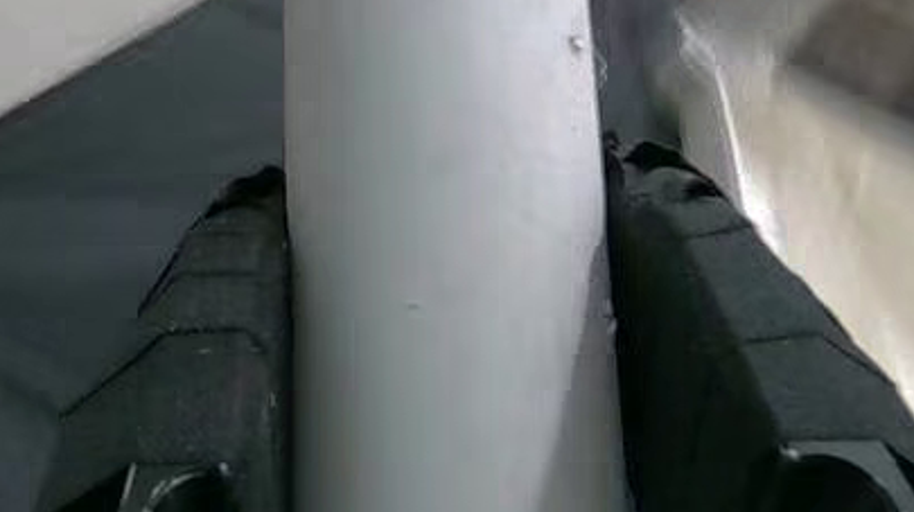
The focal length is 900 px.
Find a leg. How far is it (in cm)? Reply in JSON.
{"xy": [443, 161], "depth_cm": 7.8}
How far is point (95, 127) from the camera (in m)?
0.33
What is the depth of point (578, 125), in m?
0.08
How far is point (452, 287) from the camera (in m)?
0.07
